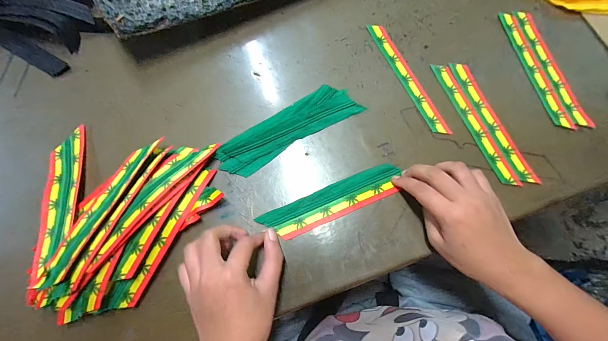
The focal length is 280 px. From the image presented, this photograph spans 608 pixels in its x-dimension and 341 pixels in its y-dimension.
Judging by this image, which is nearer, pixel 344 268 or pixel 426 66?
pixel 344 268

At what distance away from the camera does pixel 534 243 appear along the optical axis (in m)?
0.767

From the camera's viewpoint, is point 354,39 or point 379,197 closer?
point 379,197

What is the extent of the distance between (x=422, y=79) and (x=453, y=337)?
0.292 m

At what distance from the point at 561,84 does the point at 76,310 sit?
0.610m

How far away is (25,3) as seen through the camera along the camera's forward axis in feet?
1.219

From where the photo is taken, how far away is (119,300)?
298 mm

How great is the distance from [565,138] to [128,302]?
0.541m

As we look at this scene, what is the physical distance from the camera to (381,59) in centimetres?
36.9

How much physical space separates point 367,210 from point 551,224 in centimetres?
68.6

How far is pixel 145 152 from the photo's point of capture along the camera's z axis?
1.088ft

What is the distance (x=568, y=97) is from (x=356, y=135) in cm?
26.4

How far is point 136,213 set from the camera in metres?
0.296

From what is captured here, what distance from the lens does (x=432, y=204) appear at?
275mm

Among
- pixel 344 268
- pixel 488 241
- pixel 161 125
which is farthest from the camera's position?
pixel 161 125

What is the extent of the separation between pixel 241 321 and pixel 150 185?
17.9 centimetres

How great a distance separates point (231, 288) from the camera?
0.240 meters

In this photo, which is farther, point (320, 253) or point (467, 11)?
point (467, 11)

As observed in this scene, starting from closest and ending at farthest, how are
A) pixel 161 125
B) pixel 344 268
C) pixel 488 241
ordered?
pixel 488 241, pixel 344 268, pixel 161 125

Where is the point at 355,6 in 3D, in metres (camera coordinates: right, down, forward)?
(0.073, -0.231, 0.393)

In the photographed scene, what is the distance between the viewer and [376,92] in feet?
1.177

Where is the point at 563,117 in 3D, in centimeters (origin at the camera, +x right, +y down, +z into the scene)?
(31.2, -6.4, 33.7)

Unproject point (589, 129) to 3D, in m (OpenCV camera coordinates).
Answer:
(0.342, -0.049, 0.335)
